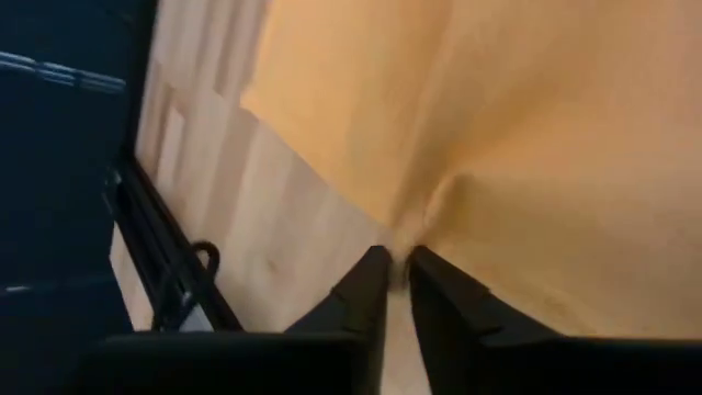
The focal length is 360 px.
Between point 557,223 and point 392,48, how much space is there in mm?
106

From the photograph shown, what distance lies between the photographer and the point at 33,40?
3.489 ft

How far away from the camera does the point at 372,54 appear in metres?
0.175

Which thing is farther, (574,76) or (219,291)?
(219,291)

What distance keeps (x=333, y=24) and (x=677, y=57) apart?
0.151 meters

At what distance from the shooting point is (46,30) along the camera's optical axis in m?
1.073

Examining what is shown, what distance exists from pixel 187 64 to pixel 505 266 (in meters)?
0.344

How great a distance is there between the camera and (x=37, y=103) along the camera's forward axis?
1126 mm

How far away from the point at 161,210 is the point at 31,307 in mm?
1505

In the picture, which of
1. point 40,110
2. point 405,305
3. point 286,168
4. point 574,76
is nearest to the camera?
point 574,76

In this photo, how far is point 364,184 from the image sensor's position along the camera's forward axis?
0.587 feet

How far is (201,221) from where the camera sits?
31.6 cm

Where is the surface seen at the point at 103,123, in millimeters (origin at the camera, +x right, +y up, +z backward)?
(-898, 278, -1260)

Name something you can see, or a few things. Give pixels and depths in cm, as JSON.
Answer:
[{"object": "bare worktop", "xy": [263, 241], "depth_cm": 24.3}, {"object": "towel", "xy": [514, 143], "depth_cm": 12.7}]

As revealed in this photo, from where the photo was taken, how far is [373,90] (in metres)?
0.175

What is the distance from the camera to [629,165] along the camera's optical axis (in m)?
0.103

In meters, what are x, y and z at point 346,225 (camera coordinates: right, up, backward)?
(-0.004, -0.013, -0.187)
